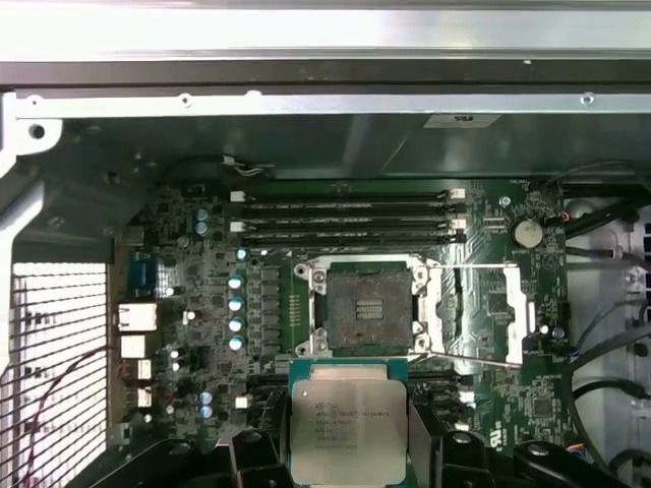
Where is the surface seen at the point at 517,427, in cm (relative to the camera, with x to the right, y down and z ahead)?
(13.6, 12.6, 28.2)

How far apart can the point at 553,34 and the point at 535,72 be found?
0.227 m

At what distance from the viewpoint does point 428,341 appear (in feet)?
0.900

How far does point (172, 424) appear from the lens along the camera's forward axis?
0.276 metres

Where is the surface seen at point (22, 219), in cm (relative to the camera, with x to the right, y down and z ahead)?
(-11.0, -1.1, 14.5)

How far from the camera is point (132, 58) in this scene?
13.4 cm

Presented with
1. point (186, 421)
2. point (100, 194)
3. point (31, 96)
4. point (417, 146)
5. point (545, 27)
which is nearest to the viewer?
point (31, 96)

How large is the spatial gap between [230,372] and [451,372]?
0.504 feet

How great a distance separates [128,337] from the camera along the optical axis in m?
0.250

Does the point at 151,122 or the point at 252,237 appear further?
the point at 252,237

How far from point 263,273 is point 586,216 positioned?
0.793ft

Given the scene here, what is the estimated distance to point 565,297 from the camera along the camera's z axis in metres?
0.287

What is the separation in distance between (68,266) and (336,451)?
0.161 meters

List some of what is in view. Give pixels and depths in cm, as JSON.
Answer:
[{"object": "board", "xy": [204, 264], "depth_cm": 28.2}, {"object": "cpu", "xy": [348, 421], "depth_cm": 14.8}, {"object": "open socket", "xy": [369, 306], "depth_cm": 28.0}]

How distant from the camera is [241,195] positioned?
26.7 cm

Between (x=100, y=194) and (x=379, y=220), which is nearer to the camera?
(x=100, y=194)

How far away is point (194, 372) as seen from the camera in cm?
27.7

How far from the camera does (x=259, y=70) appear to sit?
134 millimetres
